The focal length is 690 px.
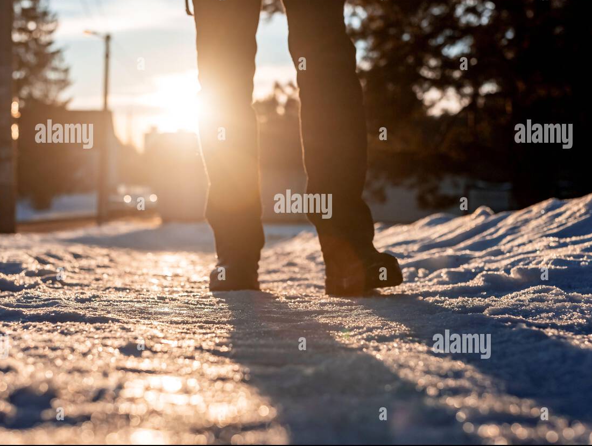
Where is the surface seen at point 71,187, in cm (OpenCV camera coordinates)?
(-1334, -213, 4144)

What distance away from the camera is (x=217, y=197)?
11.1 ft

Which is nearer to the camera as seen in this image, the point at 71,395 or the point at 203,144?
the point at 71,395

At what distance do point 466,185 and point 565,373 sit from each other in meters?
22.9

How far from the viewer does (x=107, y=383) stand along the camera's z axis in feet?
4.76

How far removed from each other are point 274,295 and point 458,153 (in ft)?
40.0

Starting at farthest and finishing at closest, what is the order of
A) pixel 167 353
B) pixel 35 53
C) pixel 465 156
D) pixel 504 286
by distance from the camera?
pixel 35 53, pixel 465 156, pixel 504 286, pixel 167 353

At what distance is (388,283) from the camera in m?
2.89

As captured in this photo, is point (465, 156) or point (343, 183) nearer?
point (343, 183)

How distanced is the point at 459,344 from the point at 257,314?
0.80 metres

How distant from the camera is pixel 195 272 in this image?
189 inches

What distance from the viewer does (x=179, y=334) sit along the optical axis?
2014 millimetres

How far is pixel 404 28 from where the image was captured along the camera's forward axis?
13.9 metres

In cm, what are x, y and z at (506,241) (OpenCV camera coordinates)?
(135, 12, 443)

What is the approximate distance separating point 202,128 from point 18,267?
1365 millimetres

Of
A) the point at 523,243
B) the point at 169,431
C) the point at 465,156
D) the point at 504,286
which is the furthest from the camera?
the point at 465,156

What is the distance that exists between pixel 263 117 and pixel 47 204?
2557cm

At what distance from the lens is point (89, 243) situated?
413 inches

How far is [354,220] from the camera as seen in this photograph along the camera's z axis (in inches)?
121

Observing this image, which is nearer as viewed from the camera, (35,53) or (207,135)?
(207,135)

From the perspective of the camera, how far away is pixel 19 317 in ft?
7.55

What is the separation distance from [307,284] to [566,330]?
188 cm

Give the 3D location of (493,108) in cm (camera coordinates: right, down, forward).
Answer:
(389, -225, 1366)
